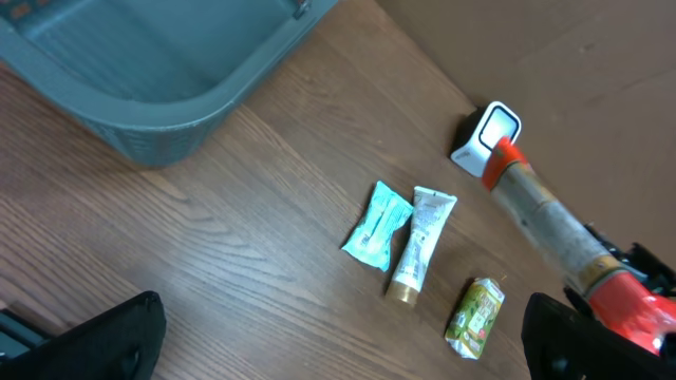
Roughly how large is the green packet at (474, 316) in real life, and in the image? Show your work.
Real size ≈ 13.9 cm
Endpoints: (459, 353), (490, 279)
Size in pixels = √((490 − 459)² + (353 − 279)²) = 80 px
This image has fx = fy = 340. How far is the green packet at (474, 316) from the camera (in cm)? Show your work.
Distance = focal length × real size / size in pixels = 340 × 13.9 / 80 = 59.1 cm
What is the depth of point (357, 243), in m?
0.532
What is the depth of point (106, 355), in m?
0.073
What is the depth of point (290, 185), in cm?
52.6
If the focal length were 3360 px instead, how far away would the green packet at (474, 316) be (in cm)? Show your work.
Distance = focal length × real size / size in pixels = 3360 × 13.9 / 80 = 583.8 cm
